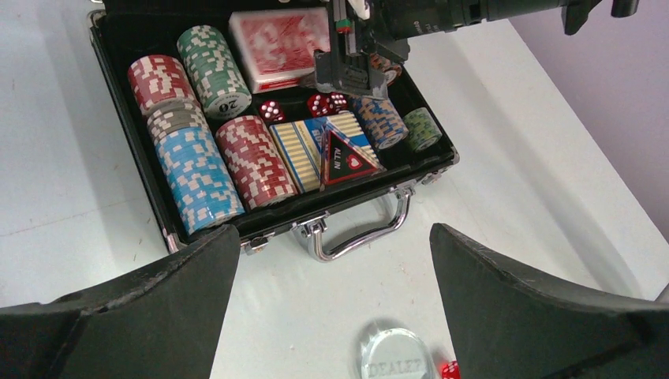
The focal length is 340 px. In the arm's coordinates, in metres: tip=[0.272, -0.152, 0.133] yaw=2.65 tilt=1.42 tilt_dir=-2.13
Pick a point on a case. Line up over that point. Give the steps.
Case: at (138, 28)
Where the gripper would land: (260, 293)
Gap right in the image ≈ -0.128 m
Gap up in the image ≈ 0.186 m
Image right, in the arm's axes = (cos(yaw), sin(yaw)) = (cos(2.65), sin(2.65)) = (-0.882, 0.472)
Image up, in the arm's axes = (-sin(yaw), cos(yaw)) = (-0.472, -0.882)
Move = gap right · image right + gap up · image up = -0.128 · (-0.882, 0.472) + 0.186 · (-0.472, -0.882) = (0.025, -0.224) m
Goal = tip + move = (0.272, -0.152) + (0.025, -0.224) = (0.297, -0.376) m
Length of the move = √(0.025² + (-0.224)²) = 0.225 m
Lined up before moving (within 0.02 m)? 0.225 ≥ 0.02, so no
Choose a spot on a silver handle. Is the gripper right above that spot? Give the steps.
Silver handle: at (314, 227)
Where the gripper would land: (260, 293)
Gap right in the image ≈ 0.029 m
Gap up in the image ≈ 0.046 m
Image right, in the arm's axes = (cos(yaw), sin(yaw)) = (cos(2.65), sin(2.65)) = (-0.882, 0.472)
Image up, in the arm's axes = (-sin(yaw), cos(yaw)) = (-0.472, -0.882)
Move = gap right · image right + gap up · image up = 0.029 · (-0.882, 0.472) + 0.046 · (-0.472, -0.882) = (-0.047, -0.027) m
Goal = tip + move = (0.272, -0.152) + (-0.047, -0.027) = (0.225, -0.179) m
Length of the move = √((-0.047)² + (-0.027)²) = 0.054 m
Lined up (within 0.02 m)? 0.054 ≥ 0.02, so no
